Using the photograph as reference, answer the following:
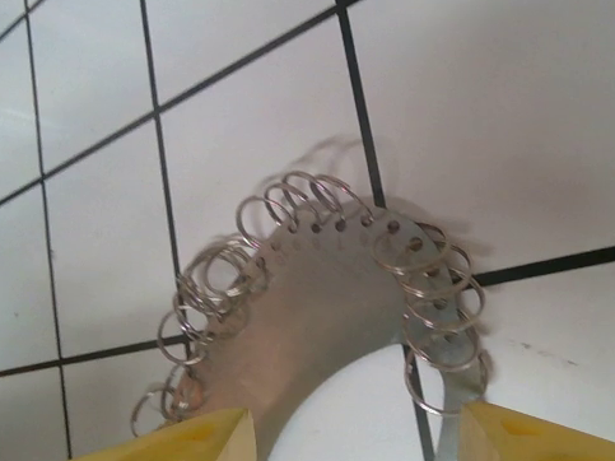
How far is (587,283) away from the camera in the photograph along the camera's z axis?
12.3 centimetres

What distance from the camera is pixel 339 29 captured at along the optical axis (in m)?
0.173

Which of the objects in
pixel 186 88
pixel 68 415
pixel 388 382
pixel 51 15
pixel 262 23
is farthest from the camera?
pixel 51 15

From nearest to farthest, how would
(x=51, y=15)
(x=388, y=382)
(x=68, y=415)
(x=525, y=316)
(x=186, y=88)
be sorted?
1. (x=525, y=316)
2. (x=388, y=382)
3. (x=186, y=88)
4. (x=68, y=415)
5. (x=51, y=15)

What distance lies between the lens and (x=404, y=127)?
0.514 ft

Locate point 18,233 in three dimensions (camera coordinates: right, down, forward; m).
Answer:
(-0.166, 0.002, 0.300)

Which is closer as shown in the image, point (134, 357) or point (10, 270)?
point (134, 357)

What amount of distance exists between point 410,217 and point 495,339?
4.4 cm

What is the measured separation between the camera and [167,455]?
2.84 inches

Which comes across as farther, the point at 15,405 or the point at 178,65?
the point at 15,405

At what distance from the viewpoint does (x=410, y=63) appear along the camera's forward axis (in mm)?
157

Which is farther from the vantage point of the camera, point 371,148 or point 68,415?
point 68,415

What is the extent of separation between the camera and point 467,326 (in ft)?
0.462

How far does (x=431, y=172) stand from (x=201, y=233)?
0.332 ft

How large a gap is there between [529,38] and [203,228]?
13.7 cm

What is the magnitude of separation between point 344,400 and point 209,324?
0.220 feet

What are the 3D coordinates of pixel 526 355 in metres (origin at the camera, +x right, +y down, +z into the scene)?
(0.059, 0.034, 0.131)

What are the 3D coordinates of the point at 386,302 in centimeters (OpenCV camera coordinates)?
(2.5, 2.3, 15.7)

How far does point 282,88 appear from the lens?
0.187m

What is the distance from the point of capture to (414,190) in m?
0.153

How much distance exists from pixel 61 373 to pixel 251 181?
16.0cm

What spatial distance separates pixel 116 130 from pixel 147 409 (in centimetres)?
13.0

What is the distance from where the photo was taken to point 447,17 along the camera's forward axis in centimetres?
15.0
